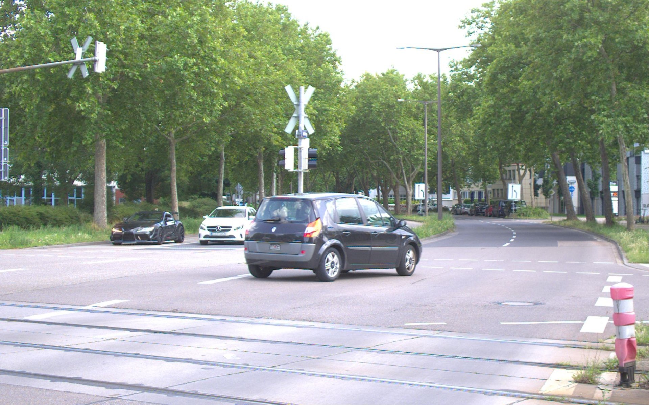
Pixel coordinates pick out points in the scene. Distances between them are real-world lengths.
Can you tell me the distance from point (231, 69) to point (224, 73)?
320 millimetres

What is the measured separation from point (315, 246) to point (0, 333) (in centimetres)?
811

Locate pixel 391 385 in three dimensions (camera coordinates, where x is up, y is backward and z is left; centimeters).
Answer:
(-153, -953, -57)

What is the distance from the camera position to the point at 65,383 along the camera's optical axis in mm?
9435

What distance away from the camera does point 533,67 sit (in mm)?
56629

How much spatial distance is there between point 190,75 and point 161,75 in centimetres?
181

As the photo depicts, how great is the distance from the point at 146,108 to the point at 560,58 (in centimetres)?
1897

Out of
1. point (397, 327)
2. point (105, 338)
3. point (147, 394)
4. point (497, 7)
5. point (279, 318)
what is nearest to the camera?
point (147, 394)

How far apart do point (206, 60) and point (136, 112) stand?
6810 mm

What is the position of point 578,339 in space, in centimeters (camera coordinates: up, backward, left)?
(-154, -1272, -282)

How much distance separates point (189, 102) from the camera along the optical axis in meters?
53.9

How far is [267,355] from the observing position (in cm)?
1135

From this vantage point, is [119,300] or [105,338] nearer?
[105,338]

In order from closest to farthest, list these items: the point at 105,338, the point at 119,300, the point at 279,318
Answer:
the point at 105,338
the point at 279,318
the point at 119,300

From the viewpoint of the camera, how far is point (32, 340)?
12321 millimetres

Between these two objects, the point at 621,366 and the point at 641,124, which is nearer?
the point at 621,366

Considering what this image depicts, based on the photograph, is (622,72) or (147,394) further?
(622,72)

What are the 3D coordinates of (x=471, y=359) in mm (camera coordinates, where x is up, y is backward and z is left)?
(-1550, -11188, -1437)

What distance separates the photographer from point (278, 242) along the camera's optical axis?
20.3m

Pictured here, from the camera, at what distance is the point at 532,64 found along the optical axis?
56.7 m

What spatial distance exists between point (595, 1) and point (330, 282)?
1079 inches

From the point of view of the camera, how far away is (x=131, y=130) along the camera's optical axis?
2269 inches

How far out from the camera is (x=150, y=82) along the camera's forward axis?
49557 mm
